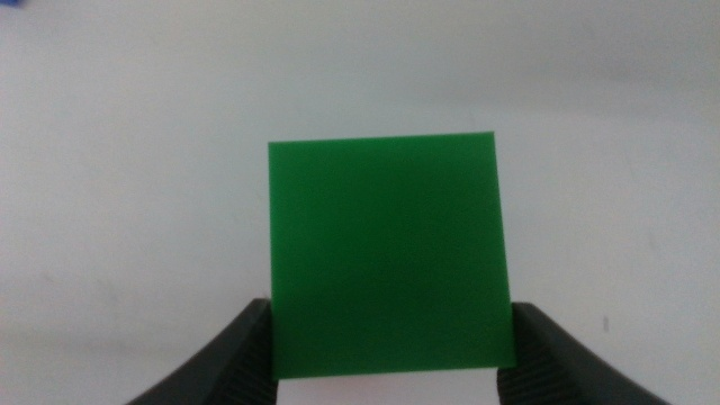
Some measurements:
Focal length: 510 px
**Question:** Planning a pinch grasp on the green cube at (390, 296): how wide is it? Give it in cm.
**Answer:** around 5.0 centimetres

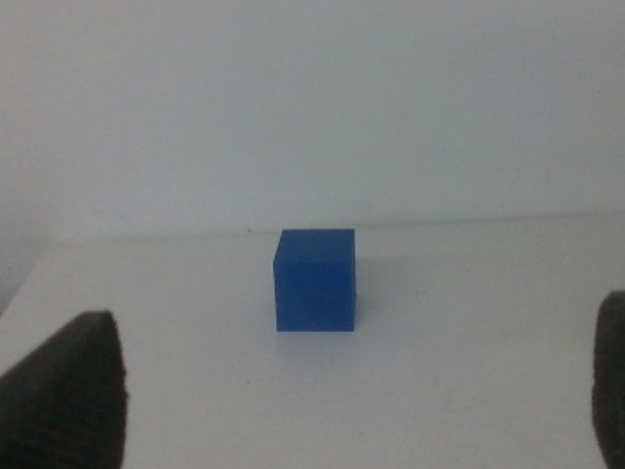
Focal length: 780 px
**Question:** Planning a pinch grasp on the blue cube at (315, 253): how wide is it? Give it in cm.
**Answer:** around 5.1 centimetres

